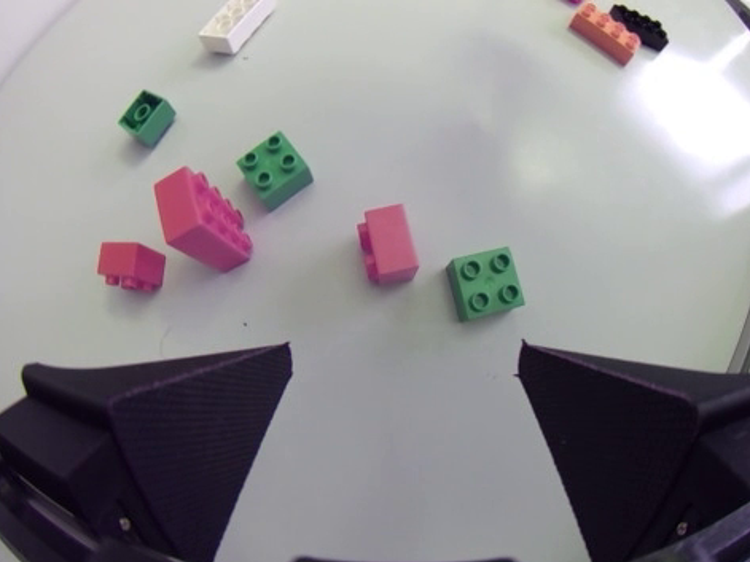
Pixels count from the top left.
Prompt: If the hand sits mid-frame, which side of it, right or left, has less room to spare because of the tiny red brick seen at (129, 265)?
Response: Left

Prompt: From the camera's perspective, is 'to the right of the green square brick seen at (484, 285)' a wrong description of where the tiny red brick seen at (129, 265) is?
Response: Yes

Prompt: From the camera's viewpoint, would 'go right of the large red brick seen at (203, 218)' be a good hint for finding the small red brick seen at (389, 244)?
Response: Yes

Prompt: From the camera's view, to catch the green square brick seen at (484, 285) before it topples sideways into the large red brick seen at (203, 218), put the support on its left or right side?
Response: Left

